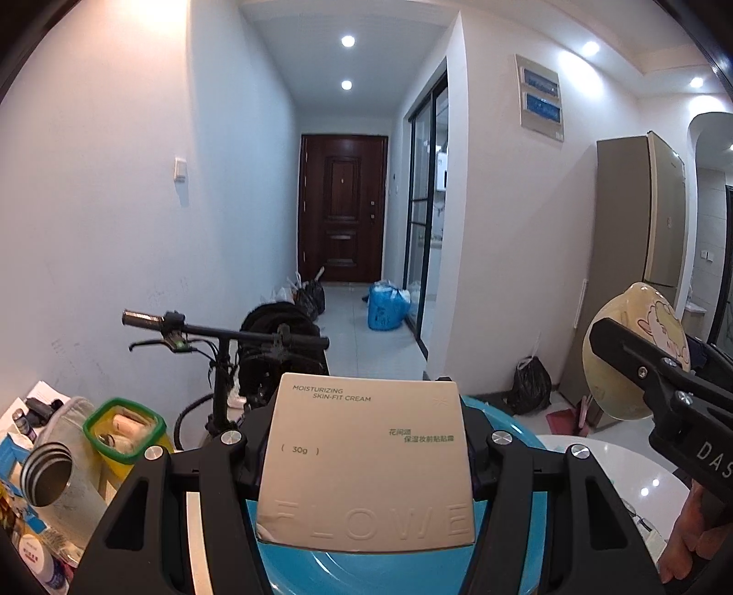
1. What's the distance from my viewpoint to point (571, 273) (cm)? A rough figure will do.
Approximately 134cm.
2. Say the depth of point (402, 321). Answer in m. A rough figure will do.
Approximately 2.73m.
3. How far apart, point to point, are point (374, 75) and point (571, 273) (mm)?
Approximately 2341mm.
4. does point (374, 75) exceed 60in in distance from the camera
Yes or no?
Yes.
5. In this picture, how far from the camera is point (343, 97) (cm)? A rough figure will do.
Approximately 253cm.
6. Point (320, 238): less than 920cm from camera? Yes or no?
Yes.
